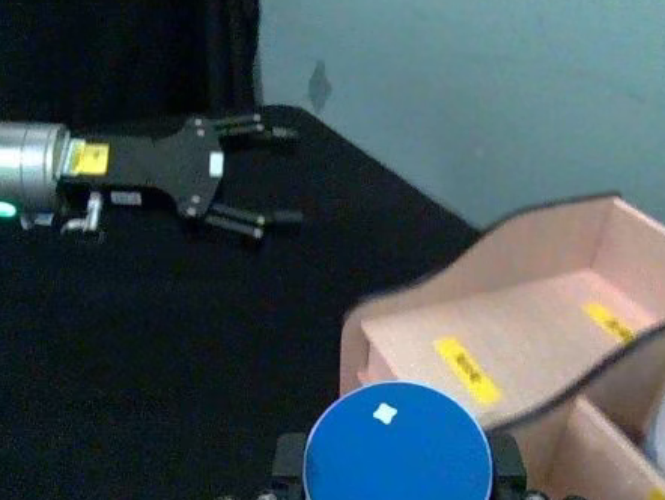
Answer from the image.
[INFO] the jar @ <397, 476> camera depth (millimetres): 143
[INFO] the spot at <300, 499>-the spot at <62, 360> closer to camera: spot at <300, 499>
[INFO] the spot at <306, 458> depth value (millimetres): 147
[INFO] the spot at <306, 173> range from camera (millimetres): 712
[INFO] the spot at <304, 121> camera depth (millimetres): 863
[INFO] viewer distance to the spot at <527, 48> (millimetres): 495
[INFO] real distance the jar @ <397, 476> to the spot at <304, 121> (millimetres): 761
